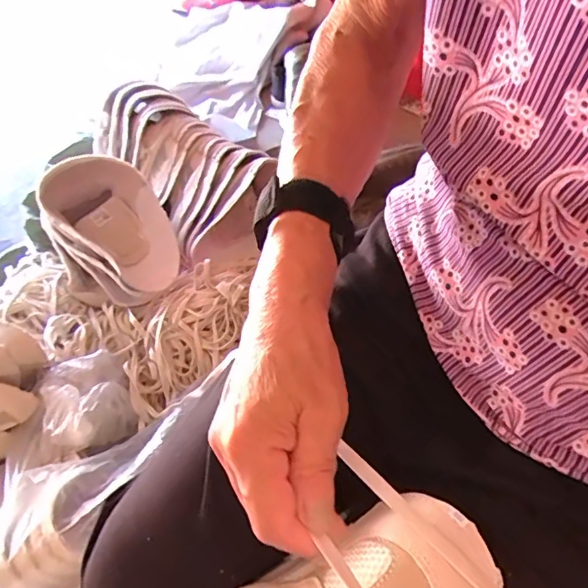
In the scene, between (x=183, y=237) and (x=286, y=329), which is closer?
(x=286, y=329)

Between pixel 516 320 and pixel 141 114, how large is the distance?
75.6 centimetres

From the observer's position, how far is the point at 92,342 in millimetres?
707

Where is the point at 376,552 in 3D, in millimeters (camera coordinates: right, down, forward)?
(43, 136, 261)

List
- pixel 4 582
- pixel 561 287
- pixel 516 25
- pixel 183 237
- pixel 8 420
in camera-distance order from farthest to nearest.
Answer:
pixel 183 237
pixel 8 420
pixel 4 582
pixel 561 287
pixel 516 25

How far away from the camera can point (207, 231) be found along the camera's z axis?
74.3 cm

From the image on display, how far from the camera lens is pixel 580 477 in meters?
0.265

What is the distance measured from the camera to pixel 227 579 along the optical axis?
30.8 centimetres

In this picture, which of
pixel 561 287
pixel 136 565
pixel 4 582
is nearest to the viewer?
pixel 561 287

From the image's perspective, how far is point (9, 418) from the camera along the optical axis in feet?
2.114

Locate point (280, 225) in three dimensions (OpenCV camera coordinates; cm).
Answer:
(-0.7, -3.7, 26.6)

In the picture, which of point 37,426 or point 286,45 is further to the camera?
point 286,45

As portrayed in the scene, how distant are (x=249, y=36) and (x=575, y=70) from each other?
3.321 feet

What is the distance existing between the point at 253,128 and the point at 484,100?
82.8 cm

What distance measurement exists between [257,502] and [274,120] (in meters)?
0.923

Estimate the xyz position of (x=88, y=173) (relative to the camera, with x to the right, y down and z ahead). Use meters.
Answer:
(-0.302, -0.177, 0.729)

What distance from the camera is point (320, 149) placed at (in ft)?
0.939

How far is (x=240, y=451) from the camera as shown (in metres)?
0.224

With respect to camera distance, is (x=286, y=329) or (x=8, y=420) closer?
(x=286, y=329)

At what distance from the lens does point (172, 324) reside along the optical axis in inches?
26.89

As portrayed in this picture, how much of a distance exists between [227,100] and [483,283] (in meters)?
0.875

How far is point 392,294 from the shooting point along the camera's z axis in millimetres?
352

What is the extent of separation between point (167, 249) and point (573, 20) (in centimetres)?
61.7
